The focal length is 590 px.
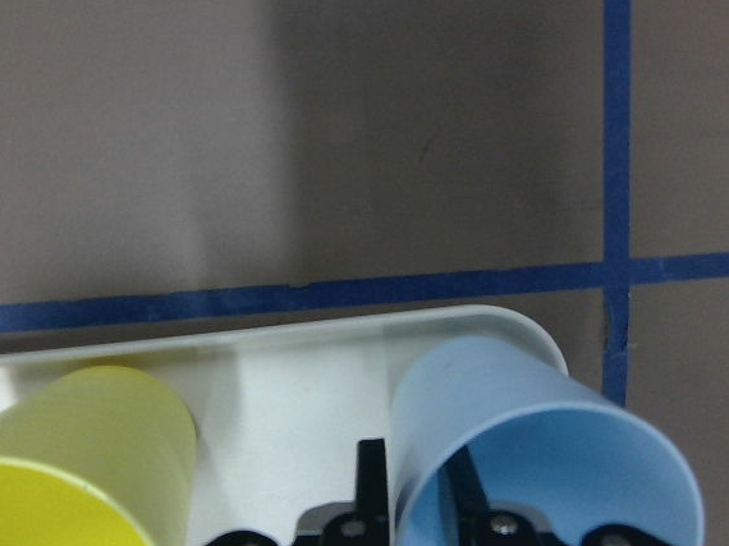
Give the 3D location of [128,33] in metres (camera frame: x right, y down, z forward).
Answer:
(-0.077, -0.078, 0.191)

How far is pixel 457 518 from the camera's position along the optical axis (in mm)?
122

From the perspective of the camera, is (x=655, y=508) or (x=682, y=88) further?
(x=682, y=88)

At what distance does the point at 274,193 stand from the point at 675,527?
15.7cm

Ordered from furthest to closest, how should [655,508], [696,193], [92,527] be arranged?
[696,193] > [92,527] > [655,508]

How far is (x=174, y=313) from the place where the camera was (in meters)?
0.21

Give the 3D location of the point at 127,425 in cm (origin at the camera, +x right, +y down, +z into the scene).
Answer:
(-6.7, 4.3, 16.8)

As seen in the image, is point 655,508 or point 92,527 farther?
point 92,527

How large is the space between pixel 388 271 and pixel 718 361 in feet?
0.46

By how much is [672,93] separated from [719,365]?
0.11 metres

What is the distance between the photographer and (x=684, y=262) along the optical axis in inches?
8.89

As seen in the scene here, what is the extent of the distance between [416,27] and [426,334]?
108 millimetres

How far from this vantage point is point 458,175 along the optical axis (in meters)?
0.21

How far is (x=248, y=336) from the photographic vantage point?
212 mm

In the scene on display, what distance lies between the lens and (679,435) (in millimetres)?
241

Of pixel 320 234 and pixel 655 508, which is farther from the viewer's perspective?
pixel 320 234

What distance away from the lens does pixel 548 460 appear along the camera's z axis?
0.670 feet

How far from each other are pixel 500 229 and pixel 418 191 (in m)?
0.03

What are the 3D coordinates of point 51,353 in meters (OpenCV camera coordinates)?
(-0.107, 0.027, 0.203)

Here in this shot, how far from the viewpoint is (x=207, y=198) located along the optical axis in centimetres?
20.4

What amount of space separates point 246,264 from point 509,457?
0.387 feet

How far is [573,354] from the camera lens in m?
0.23

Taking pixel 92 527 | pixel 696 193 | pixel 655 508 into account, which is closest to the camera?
pixel 655 508
